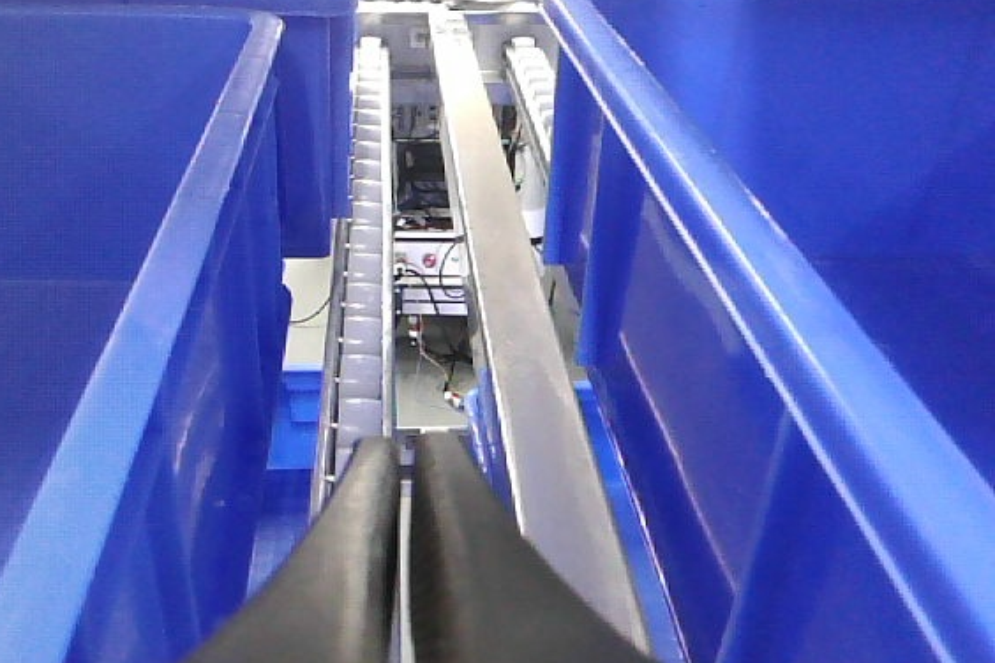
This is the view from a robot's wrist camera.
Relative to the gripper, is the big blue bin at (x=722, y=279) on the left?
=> No.
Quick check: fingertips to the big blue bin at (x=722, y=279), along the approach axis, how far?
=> Looks like 4.3 inches.
